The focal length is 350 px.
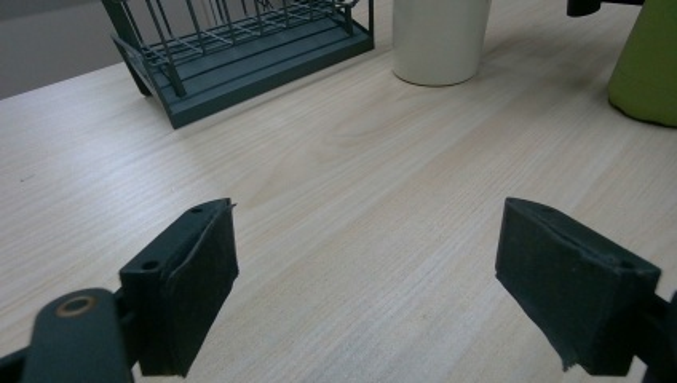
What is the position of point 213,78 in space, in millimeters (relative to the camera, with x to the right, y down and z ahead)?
(-111, -100, 305)

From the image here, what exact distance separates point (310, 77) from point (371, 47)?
8.9 centimetres

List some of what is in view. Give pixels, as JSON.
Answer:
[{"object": "dark wire basket", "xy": [241, 55]}]

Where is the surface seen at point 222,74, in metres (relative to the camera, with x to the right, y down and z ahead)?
(-0.104, -0.106, 0.310)

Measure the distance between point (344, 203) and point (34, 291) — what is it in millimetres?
162

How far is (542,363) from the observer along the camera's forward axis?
0.409 feet

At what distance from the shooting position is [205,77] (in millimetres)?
305

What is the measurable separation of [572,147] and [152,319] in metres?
0.245

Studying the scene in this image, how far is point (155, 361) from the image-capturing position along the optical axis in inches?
2.63

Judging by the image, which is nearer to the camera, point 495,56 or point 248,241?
point 248,241

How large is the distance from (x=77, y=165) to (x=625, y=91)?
0.391 meters

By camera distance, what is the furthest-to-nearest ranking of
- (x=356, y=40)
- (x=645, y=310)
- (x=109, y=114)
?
(x=356, y=40)
(x=109, y=114)
(x=645, y=310)

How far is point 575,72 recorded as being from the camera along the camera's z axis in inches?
11.72

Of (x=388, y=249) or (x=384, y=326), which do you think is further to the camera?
(x=388, y=249)

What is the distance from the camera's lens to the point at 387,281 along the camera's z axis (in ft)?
0.514

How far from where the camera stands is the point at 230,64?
1.049 feet

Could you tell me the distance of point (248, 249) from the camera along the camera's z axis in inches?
7.02

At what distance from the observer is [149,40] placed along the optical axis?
1.431 metres
